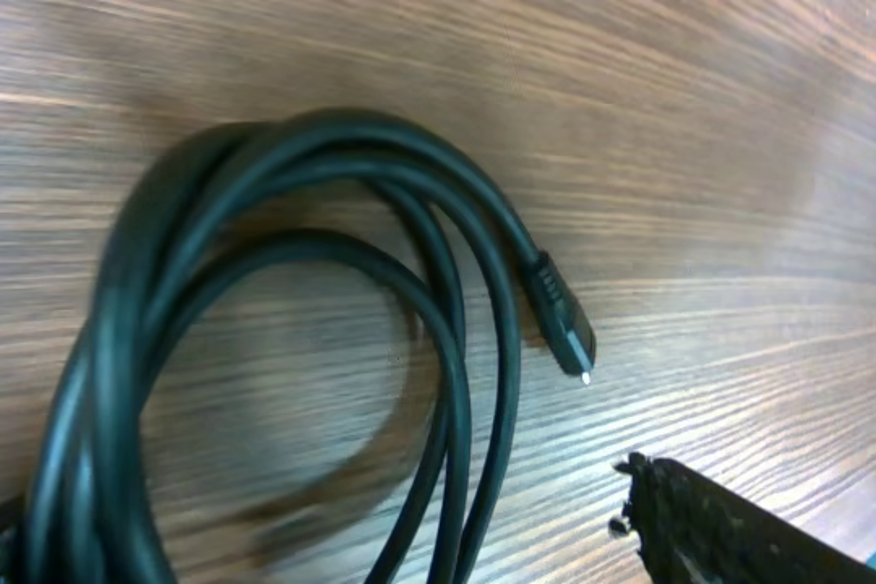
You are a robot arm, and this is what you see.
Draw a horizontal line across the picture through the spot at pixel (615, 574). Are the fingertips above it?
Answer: yes
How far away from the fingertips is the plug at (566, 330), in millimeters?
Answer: roughly 64 mm
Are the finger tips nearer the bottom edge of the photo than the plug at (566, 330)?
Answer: yes
